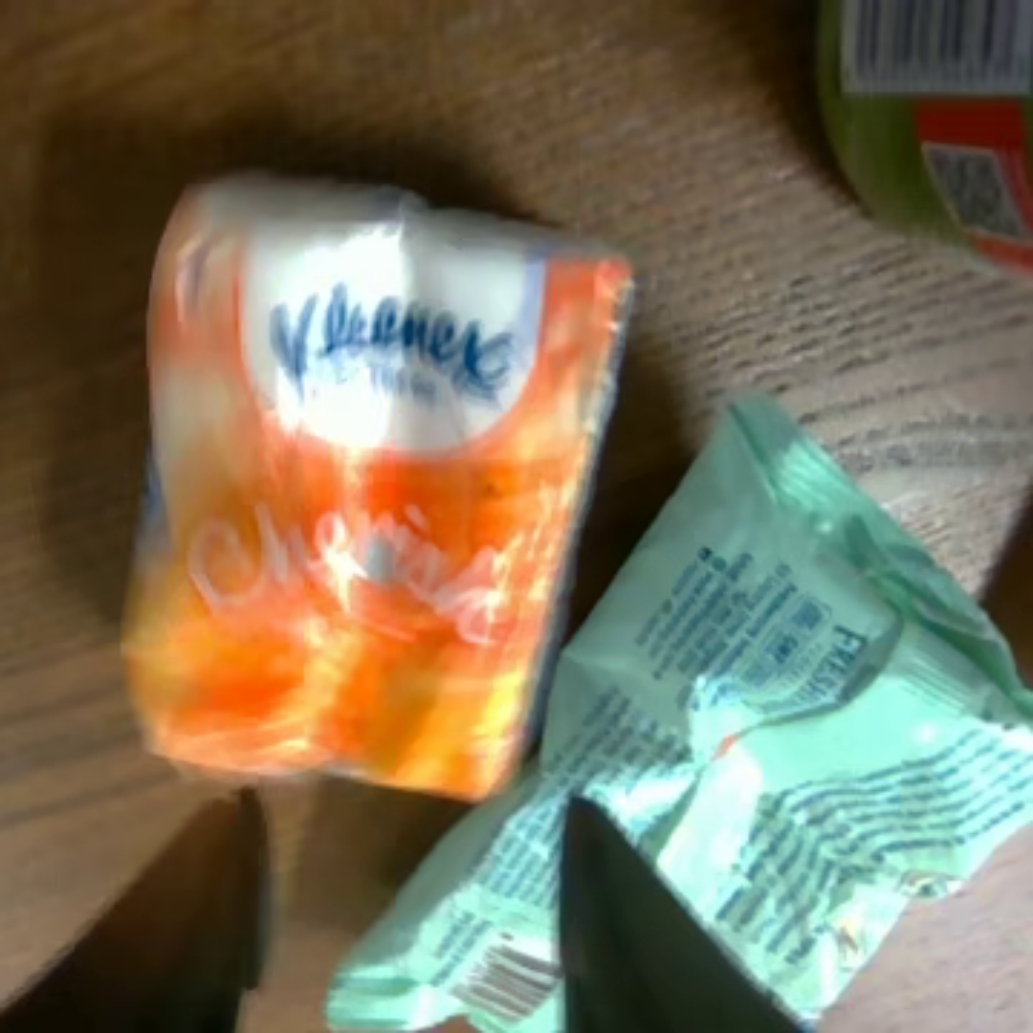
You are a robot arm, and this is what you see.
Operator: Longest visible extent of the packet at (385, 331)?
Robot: Based on the photo, the length of the packet at (385, 331) is estimated at 6.7 cm.
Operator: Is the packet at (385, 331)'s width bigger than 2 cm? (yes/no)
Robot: yes
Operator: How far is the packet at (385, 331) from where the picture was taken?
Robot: Seen from the camera, the packet at (385, 331) lies at a depth of 9.2 cm.
